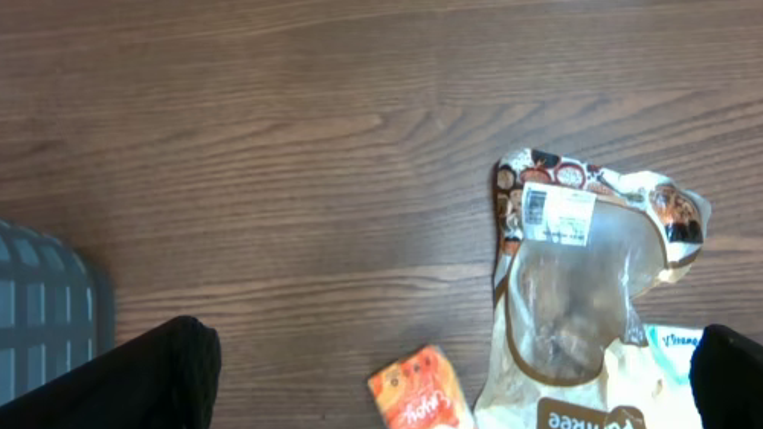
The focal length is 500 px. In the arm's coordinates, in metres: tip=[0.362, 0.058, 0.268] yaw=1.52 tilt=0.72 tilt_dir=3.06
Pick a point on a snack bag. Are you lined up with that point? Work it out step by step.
Snack bag: pixel (414, 387)
Where the gripper would land if lowered straight down: (435, 317)
Gap right in the picture ~ -0.013 m
Gap up in the picture ~ -0.043 m
Picture right, in the arm's axes = (cos(yaw), sin(yaw)) = (cos(1.52), sin(1.52)) = (0.051, 0.999)
Picture up, in the arm's axes = (-sin(yaw), cos(yaw)) = (-0.999, 0.051)
Move = gap right * picture right + gap up * picture up = -0.013 * (0.051, 0.999) + (-0.043) * (-0.999, 0.051) = (0.042, -0.015) m
Target = tip + move = (0.362, 0.058) + (0.042, -0.015) = (0.404, 0.043) m
Length of the move = sqrt(0.042**2 + (-0.015)**2) = 0.045 m
Lined up (within 0.02 m)? 0.045 >= 0.02, so no
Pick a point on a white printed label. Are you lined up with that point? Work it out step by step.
White printed label: pixel (557, 208)
Where the gripper would land if lowered straight down: (435, 317)
Gap right in the picture ~ 0.078 m
Gap up in the picture ~ 0.071 m
Picture right, in the arm's axes = (cos(yaw), sin(yaw)) = (cos(1.52), sin(1.52)) = (0.051, 0.999)
Picture up, in the arm's axes = (-sin(yaw), cos(yaw)) = (-0.999, 0.051)
Move = gap right * picture right + gap up * picture up = 0.078 * (0.051, 0.999) + 0.071 * (-0.999, 0.051) = (-0.067, 0.082) m
Target = tip + move = (0.362, 0.058) + (-0.067, 0.082) = (0.295, 0.140) m
Length of the move = sqrt((-0.067)**2 + 0.082**2) = 0.106 m
Lined up (within 0.02 m)? 0.106 >= 0.02, so no
